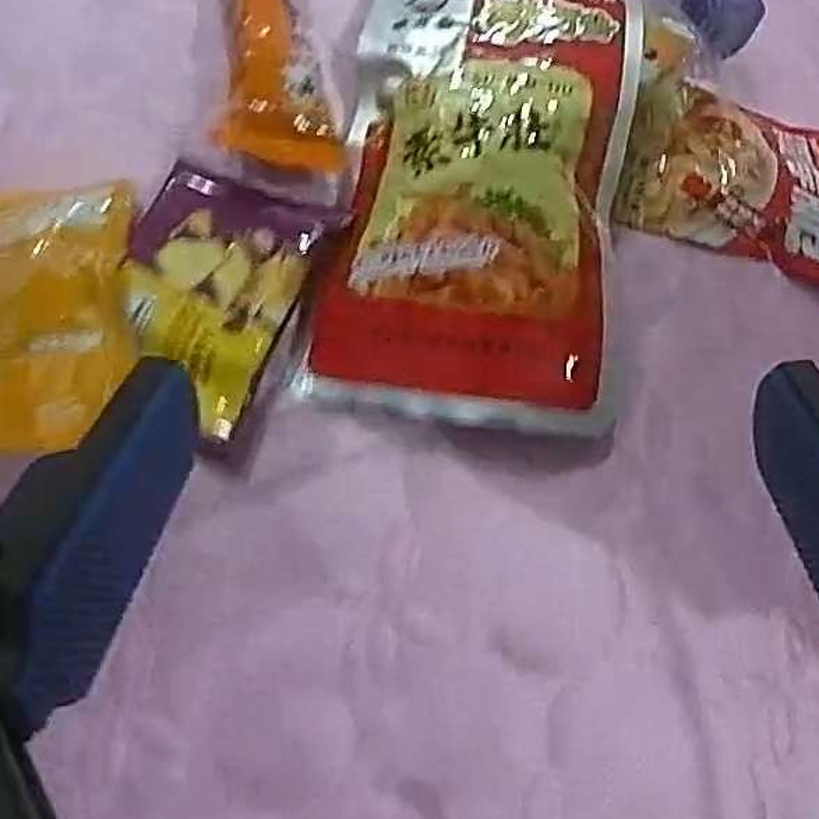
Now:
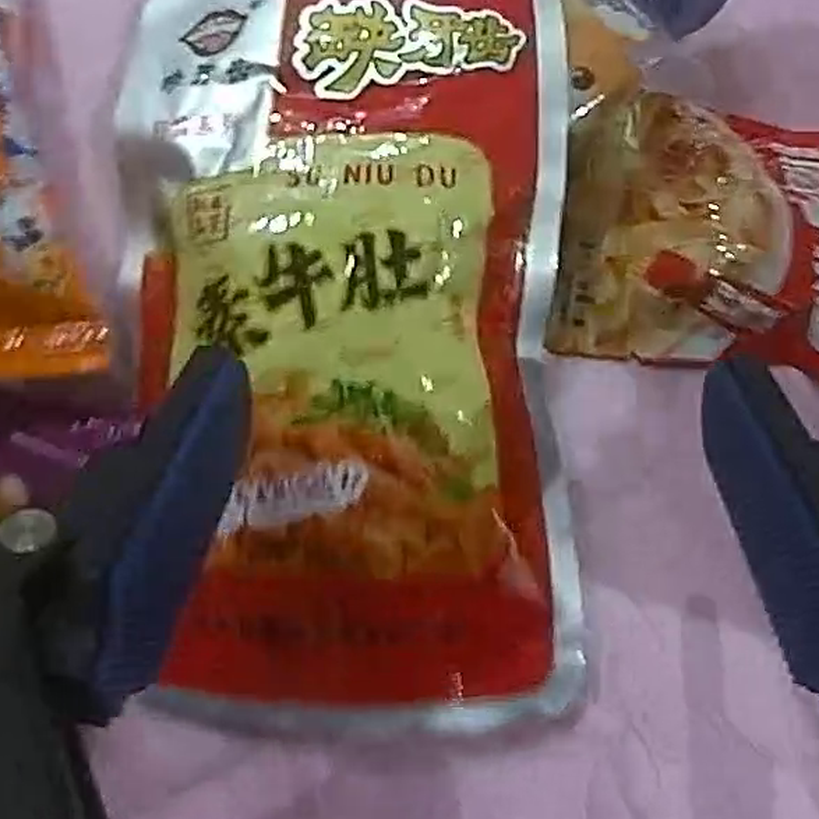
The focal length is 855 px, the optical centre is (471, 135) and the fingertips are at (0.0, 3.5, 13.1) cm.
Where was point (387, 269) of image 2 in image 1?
[527, 131]
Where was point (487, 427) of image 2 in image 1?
[574, 234]
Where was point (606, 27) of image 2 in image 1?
[668, 29]
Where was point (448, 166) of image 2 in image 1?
[568, 85]
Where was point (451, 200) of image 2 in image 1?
[568, 102]
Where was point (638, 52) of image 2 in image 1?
[689, 50]
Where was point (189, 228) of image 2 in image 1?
[405, 102]
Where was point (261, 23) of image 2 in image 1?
out of view
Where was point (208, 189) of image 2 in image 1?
[421, 81]
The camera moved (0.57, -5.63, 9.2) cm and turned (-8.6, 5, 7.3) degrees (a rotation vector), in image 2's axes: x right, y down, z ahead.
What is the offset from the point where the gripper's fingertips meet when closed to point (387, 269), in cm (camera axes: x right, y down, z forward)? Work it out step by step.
Same point in image 1: (527, 131)
Lens distortion: small
Without the rotation = (527, 131) rotated by (8.6, -5, -7.3) degrees = (443, 0)
Parallax in y = 0 − 269 = -269 px
Pixels from centre = 0 − 135 = -135 px
Depth = (focal length × move down − pixels from centre × move ahead) / parallax = (855 × (-5.63) − (-135) × 9.2) / (-269) = (-4813.65 − (-1242)) / (-269) = -3571.65 / (-269) = 13.3 cm
Right of the camera = (x − centre x) × depth / focal length = (387 − 471) × 13.3 / 855 = -1.3 cm
Down from the camera = (y − centre y) × depth / focal length = (269 − 135) × 13.3 / 855 = 2.1 cm
Offset = (right, down, depth) − fingertips = (-1.3, 2.1, 13.3) − (0.0, 3.5, 13.1) = (-1.3, -1.4, 0.2) cm
Between the fingers? maybe
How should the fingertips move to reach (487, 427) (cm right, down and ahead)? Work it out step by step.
Same point in image 1: (574, 234)
Lens distortion: small
Without the rotation = (574, 234) rotated by (8.6, -5, -7.3) degrees = (502, 96)
Parallax in y = 96 − 427 = -331 px
Pixels from centre = 96 − 135 = -39 px
Depth = (focal length × move down − pixels from centre × move ahead) / parallax = (855 × (-5.63) − (-39) × 9.2) / (-331) = (-4813.65 − (-358.8)) / (-331) = -4454.85 / (-331) = 13.5 cm
Right of the camera ≈ 0.3 cm
Down from the camera ≈ 4.8 cm
Offset = (right, down, depth) − fingertips = (0.3, 4.8, 13.5) − (0.0, 3.5, 13.1) = (0.3, 1.3, 0.4) cm
Between the fingers? maybe
